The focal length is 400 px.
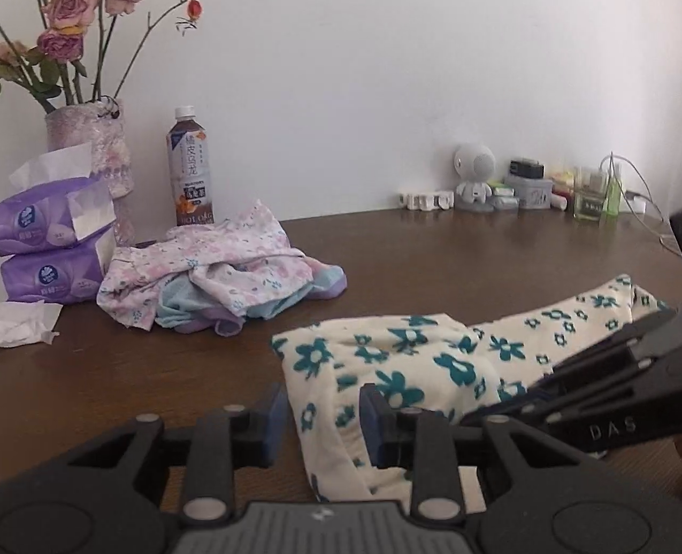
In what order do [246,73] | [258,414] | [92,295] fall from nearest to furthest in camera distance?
1. [258,414]
2. [92,295]
3. [246,73]

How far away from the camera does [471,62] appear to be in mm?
698

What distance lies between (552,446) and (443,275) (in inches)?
10.00

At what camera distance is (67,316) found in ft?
1.004

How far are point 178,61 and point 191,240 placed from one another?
38.0cm

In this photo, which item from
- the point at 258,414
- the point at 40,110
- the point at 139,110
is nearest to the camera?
the point at 258,414

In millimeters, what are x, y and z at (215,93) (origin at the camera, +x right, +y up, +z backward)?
(-195, 295, -563)

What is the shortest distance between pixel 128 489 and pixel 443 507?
0.057 m

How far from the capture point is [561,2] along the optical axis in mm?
701

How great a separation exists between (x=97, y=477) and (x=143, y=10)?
0.656m

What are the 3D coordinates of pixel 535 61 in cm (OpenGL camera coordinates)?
(45.4, 50.5, -74.5)

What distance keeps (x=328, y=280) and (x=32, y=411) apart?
244 mm

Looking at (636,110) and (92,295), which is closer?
(92,295)

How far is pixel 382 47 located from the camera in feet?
2.064

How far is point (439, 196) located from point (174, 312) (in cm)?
36.1

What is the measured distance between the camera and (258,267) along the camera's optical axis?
0.327 meters

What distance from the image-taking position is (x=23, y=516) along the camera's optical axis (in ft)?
0.131

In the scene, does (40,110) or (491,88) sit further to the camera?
(491,88)

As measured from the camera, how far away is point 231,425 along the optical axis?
0.308ft

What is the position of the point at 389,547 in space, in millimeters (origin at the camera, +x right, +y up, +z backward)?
(7, -39, -48)

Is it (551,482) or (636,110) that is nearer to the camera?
(551,482)

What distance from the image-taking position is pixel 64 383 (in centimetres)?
22.6

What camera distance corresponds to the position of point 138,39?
1.562 ft
